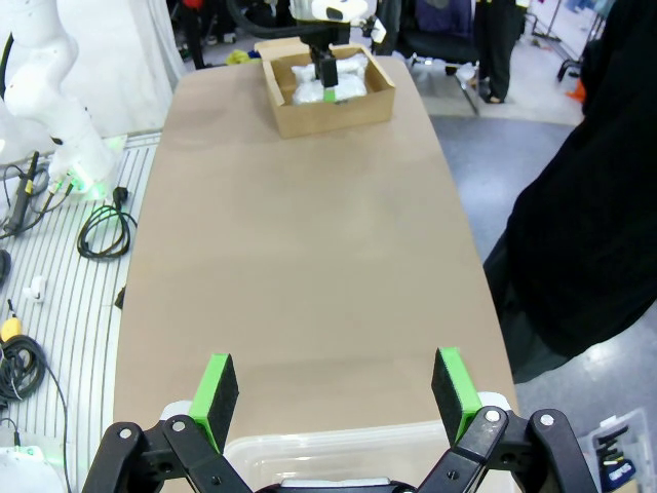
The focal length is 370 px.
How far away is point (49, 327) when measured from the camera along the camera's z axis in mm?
658

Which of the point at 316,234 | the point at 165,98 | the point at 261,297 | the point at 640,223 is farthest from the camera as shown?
the point at 165,98

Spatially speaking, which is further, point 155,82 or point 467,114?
point 467,114

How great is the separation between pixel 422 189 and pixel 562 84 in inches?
113.27

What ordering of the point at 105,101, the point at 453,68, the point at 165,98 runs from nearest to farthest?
the point at 105,101, the point at 165,98, the point at 453,68

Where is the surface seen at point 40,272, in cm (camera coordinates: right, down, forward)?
(-70.9, 4.5, 72.5)

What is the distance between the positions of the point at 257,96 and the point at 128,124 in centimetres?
152.5

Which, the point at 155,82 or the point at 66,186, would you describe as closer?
the point at 66,186

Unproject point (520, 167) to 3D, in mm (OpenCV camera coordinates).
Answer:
(1116, -504, 1951)

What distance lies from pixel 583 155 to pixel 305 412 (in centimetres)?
55.8

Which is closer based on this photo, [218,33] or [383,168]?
[383,168]

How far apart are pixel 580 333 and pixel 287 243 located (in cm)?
54.3

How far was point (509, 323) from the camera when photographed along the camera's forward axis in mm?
725

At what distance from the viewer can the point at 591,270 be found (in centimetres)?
48.3

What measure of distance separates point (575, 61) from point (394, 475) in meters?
3.518

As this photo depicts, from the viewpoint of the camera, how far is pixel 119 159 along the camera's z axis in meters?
0.888

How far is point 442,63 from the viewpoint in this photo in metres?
2.491

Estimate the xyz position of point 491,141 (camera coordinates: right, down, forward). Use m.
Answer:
(0.977, -0.683, 2.051)

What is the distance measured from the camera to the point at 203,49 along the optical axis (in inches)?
97.87

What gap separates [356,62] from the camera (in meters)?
0.739

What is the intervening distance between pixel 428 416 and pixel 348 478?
13.7 centimetres

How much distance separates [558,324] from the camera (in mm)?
583

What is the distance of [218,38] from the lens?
2.497 meters
